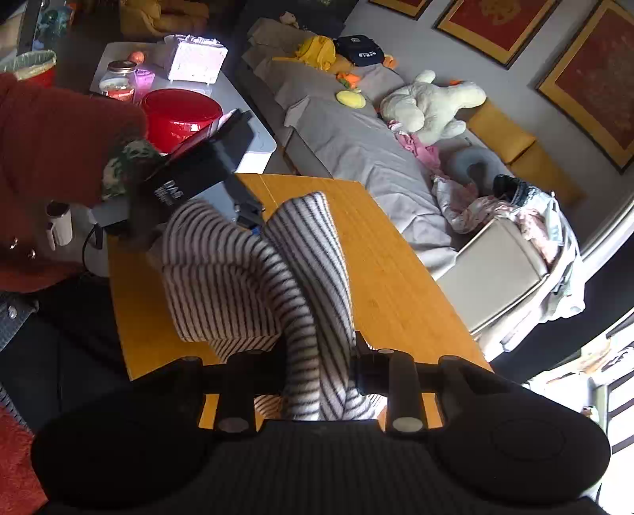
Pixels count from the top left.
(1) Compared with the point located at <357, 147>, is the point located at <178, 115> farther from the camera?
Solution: nope
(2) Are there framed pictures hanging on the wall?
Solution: Yes, there are.
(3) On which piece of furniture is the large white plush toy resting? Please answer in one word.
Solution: Sofa
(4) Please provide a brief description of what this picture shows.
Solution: A black gripper holds a striped cloth over a wooden table in a living room, with a person holding another device on the left and a cluttered grey sofa behind.
